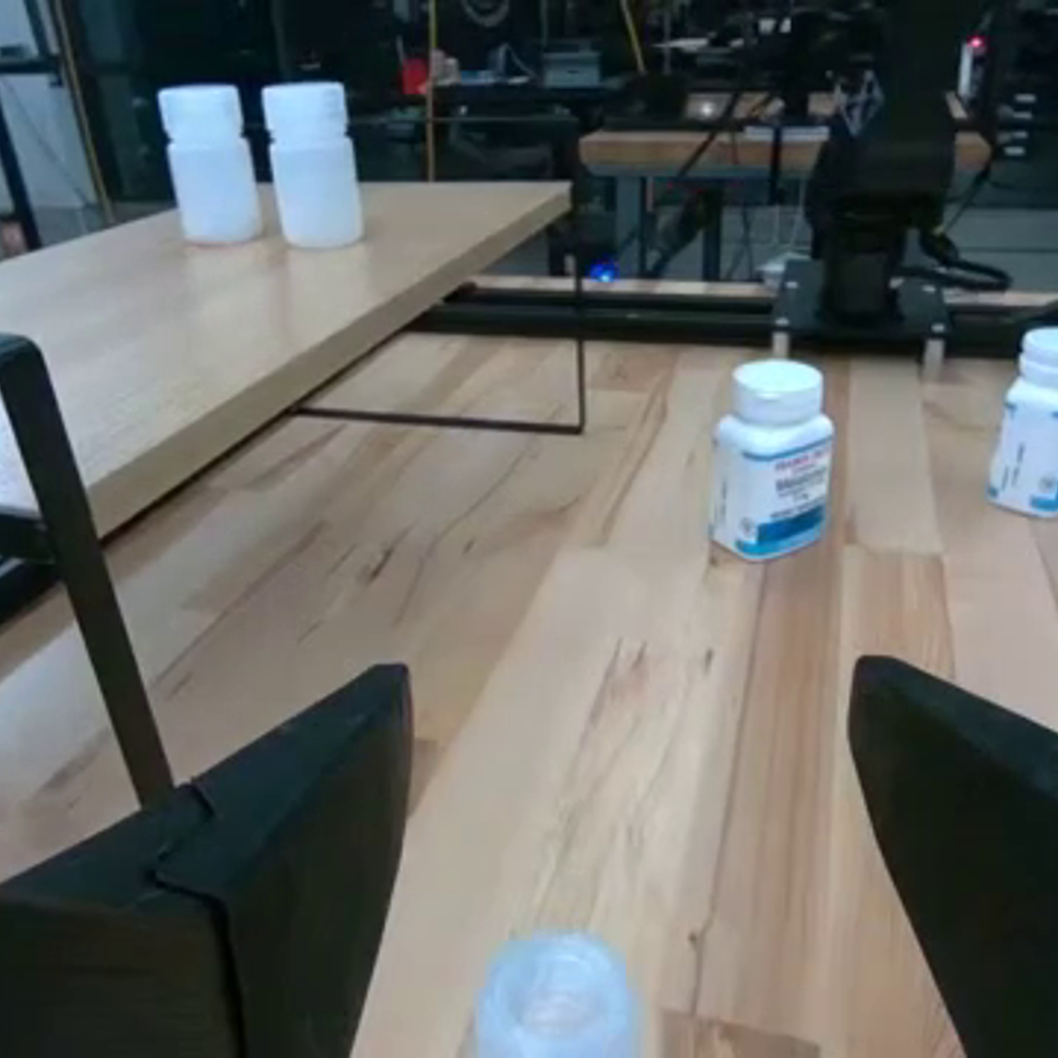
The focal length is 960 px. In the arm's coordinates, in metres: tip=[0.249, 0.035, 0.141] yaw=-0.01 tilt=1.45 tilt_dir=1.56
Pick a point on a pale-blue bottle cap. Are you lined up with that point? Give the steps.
Pale-blue bottle cap: pixel (556, 997)
Spot straight below the gripper: below the picture
Gap right in the picture ≈ -0.009 m
Gap up in the picture ≈ 0.036 m
Picture right, in the arm's axes = (cos(yaw), sin(yaw)) = (cos(-0.01), sin(-0.01)) = (1.000, -0.010)
Picture up, in the arm's axes = (-sin(yaw), cos(yaw)) = (0.010, 1.000)
Move = gap right * picture right + gap up * picture up = -0.009 * (1.000, -0.010) + 0.036 * (0.010, 1.000) = (-0.009, 0.036) m
New position = tip + move = (0.249, 0.035) + (-0.009, 0.036) = (0.240, 0.071) m
Length of the move = sqrt((-0.009)^2 + 0.036^2) = 0.037 m
Lined up (within 0.02 m)? 0.037 >= 0.02, so no
